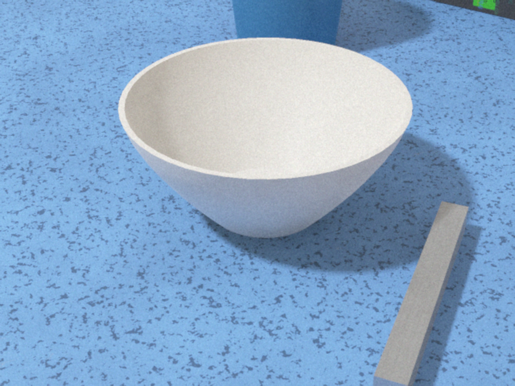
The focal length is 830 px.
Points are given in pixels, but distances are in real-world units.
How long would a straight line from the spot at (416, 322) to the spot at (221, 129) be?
Approximately 15.7 cm.
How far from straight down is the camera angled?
Approximately 55 degrees.
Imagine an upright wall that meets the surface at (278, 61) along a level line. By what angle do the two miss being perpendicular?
Approximately 63 degrees.
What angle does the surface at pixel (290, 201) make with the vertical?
Approximately 29 degrees.
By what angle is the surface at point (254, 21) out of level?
Approximately 84 degrees.
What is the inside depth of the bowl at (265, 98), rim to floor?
Approximately 5.5 cm.
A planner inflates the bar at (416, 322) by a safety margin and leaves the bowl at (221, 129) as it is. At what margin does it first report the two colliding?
Approximately 3.5 cm.
